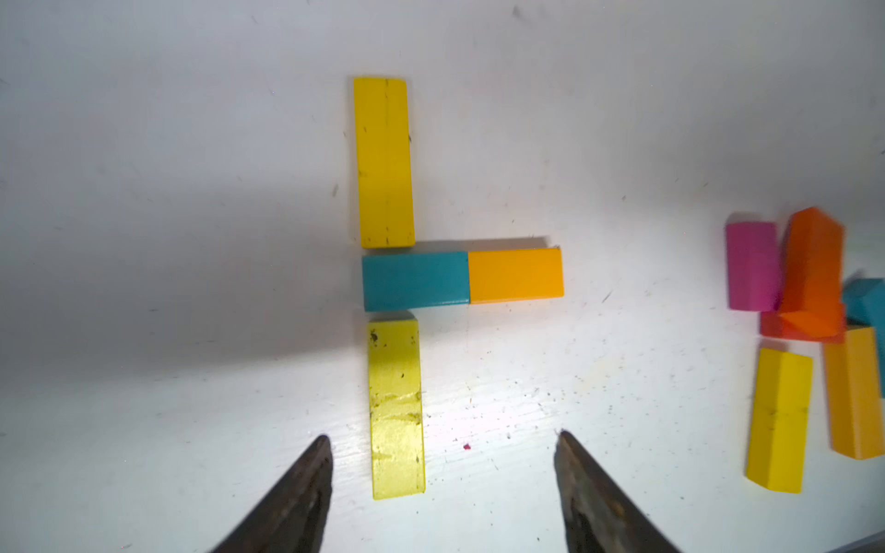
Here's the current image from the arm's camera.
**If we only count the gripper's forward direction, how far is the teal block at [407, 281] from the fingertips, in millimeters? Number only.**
89

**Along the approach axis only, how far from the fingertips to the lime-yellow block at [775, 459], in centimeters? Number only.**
7.3

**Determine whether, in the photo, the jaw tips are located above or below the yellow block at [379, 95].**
below

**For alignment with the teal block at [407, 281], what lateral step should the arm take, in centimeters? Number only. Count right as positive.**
-1.8

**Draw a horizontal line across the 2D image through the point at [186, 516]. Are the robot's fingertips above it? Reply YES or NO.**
YES

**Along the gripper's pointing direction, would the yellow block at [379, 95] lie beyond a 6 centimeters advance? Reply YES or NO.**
YES

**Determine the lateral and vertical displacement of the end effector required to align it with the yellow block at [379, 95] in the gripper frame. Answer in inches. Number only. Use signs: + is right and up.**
[-1.3, 3.6]

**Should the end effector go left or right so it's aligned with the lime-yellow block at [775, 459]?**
right

